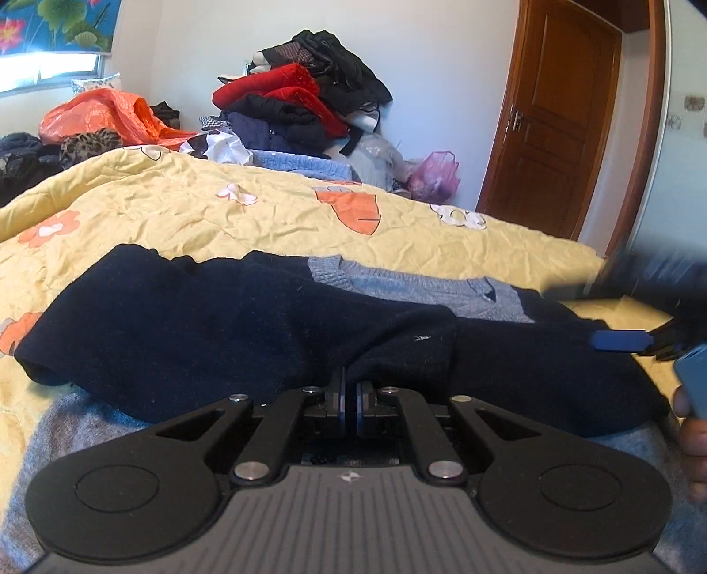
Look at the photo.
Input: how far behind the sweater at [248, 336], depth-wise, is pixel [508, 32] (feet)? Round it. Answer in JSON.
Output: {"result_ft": 4}
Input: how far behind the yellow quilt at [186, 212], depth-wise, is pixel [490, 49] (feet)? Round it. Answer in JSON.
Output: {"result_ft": 4}
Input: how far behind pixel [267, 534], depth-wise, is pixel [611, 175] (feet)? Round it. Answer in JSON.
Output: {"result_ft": 6}
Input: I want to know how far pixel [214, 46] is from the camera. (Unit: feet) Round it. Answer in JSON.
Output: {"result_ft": 6}
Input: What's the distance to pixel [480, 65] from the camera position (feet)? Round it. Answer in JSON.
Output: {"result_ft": 6}
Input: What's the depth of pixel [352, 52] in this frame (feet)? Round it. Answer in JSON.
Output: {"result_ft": 6}
